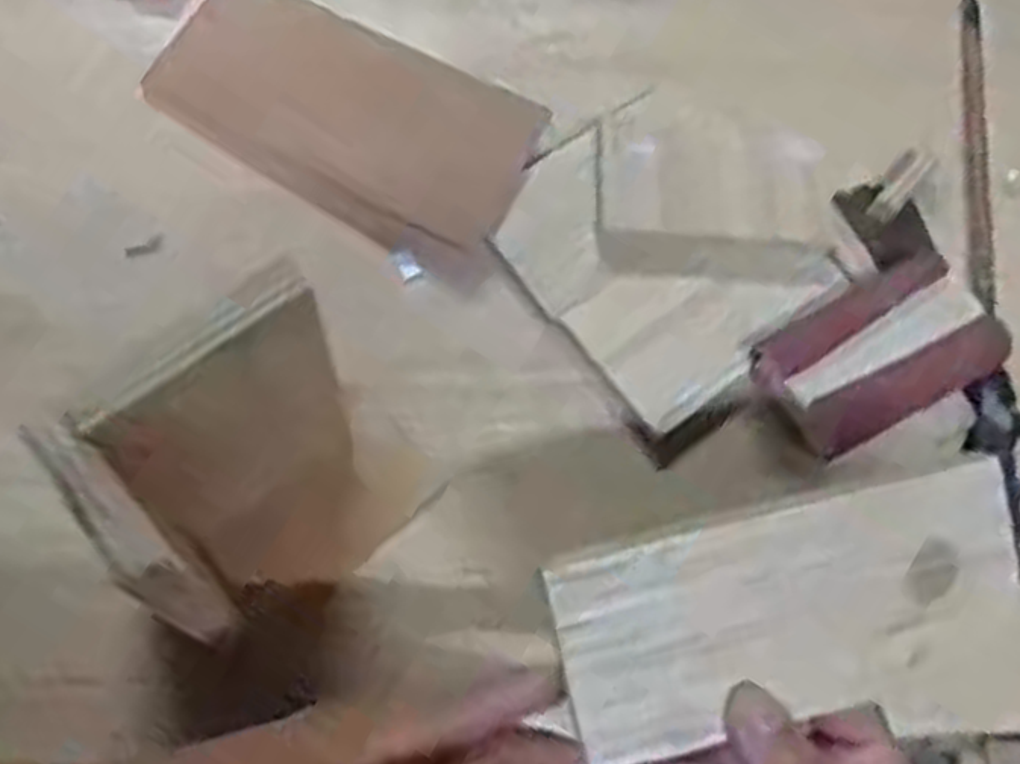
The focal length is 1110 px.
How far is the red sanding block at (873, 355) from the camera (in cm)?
49.9
